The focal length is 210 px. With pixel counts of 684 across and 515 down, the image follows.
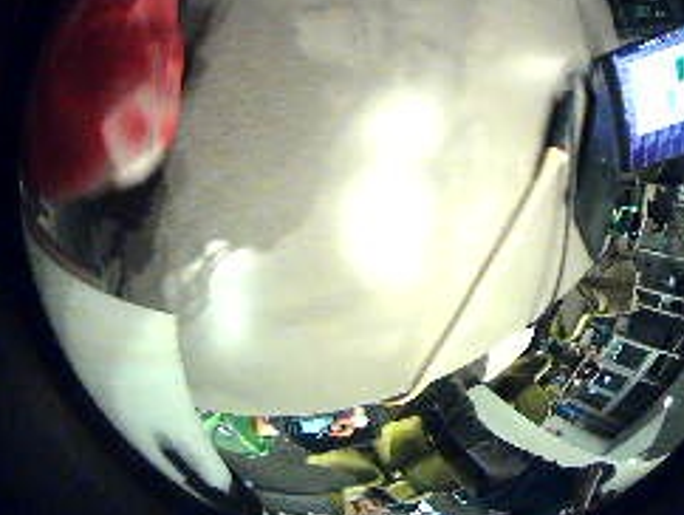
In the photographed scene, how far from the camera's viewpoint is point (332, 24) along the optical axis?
0.164ft

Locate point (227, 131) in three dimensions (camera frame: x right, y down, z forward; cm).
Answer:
(-4.4, -4.0, 6.5)

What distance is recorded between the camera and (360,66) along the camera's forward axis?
2.39 inches

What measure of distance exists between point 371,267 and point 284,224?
44mm

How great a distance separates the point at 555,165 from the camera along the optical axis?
9.9cm

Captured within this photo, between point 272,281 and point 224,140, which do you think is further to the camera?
point 272,281

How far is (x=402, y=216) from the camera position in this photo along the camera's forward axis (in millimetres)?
96

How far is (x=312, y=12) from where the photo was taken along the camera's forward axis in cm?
4.7

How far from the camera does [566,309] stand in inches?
70.36

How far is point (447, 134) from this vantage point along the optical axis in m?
0.082

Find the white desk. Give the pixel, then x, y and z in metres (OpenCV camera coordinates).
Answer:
[349, 171], at (0.002, -0.034, 0.081)

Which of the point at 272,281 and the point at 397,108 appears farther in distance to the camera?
the point at 272,281

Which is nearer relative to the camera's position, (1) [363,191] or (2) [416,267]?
(1) [363,191]

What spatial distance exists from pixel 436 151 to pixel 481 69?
0.062 meters

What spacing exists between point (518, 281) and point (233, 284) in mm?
214

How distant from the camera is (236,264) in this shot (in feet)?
0.290

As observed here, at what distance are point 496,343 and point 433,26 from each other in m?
0.280

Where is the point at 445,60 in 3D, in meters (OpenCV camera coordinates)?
(0.046, -0.092, 0.063)
